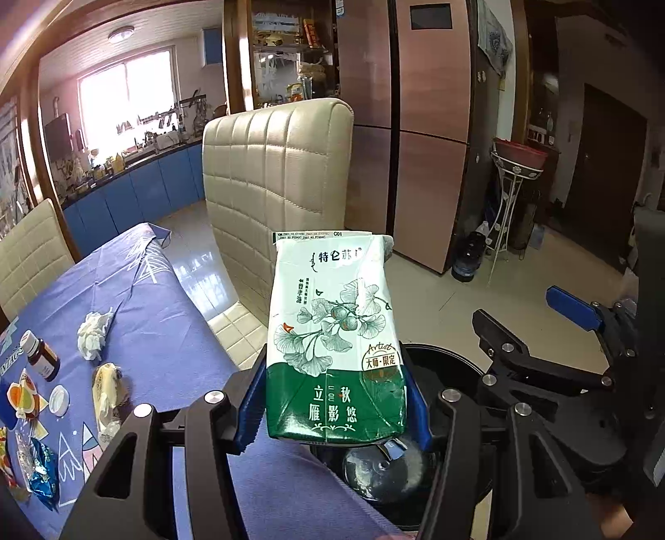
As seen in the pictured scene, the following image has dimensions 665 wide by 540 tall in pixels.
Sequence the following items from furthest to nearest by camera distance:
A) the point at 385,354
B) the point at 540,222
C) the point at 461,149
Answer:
the point at 540,222 → the point at 461,149 → the point at 385,354

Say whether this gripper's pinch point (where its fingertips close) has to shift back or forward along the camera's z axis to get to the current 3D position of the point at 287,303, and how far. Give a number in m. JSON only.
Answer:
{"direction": "back", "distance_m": 0.020}

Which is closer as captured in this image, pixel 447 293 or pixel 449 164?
pixel 449 164

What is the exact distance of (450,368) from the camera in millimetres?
289

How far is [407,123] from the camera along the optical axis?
1.10 m

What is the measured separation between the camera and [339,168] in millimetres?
255

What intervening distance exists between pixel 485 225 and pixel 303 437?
190.5 centimetres

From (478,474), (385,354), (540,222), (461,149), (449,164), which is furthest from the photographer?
(540,222)

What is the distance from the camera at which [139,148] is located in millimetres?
2169

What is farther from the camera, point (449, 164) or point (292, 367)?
point (449, 164)

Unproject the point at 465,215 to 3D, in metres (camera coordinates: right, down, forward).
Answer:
(0.752, -0.381, 1.275)

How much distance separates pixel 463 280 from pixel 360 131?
1.09 metres

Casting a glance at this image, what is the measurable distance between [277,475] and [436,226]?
1.40m

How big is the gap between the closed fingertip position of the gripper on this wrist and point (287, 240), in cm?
6.3

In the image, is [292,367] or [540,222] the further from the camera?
[540,222]

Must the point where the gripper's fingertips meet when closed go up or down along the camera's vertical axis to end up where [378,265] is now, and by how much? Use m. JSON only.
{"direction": "up", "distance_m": 0.043}

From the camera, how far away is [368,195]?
1.57 meters

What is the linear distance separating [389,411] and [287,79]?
2.28 metres

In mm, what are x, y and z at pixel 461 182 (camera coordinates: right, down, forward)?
(632, -488, 1070)

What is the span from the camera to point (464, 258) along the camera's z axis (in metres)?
1.38

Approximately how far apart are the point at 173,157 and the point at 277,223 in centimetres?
296.2

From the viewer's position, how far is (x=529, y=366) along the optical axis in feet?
0.30

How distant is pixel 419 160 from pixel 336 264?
1.30m

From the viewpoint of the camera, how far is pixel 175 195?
2.52 m

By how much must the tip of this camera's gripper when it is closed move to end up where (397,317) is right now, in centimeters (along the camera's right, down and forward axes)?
(32.2, 14.0, 110.8)

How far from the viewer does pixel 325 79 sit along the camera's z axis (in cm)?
158.2

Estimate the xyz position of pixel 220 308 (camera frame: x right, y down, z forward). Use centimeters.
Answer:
(-65.9, 15.4, 139.5)
